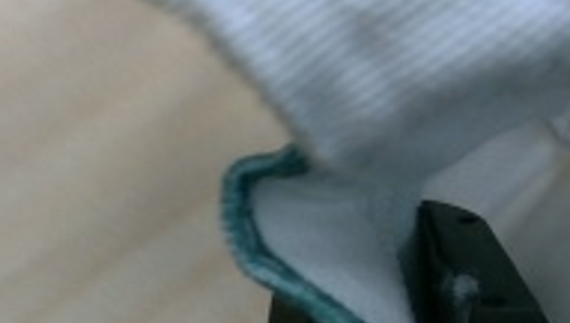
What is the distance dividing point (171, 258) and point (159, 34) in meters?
0.053

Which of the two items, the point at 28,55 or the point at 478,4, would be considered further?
the point at 28,55

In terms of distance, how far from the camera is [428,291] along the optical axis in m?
0.098

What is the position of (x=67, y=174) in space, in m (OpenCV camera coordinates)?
(-0.044, 0.003, 0.137)

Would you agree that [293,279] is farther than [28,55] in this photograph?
No

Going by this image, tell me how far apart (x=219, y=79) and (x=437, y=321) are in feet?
0.254

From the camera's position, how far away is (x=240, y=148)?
137 mm

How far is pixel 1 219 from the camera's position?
0.436 ft

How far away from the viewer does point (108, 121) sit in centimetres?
14.2

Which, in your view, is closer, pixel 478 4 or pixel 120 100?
pixel 478 4

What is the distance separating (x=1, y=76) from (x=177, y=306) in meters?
0.066

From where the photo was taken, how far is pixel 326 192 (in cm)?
10.0

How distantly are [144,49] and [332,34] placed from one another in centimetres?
7.4

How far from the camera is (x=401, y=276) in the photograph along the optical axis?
0.334ft

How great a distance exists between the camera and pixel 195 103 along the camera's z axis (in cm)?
14.3

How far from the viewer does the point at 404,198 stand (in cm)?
11.6

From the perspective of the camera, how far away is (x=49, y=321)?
123 mm

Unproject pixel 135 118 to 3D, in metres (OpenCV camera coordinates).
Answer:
(-0.031, -0.009, 0.142)

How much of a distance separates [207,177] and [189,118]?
1.5 centimetres

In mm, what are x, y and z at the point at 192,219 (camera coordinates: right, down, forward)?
(-18, 12, 131)

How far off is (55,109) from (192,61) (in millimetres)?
31
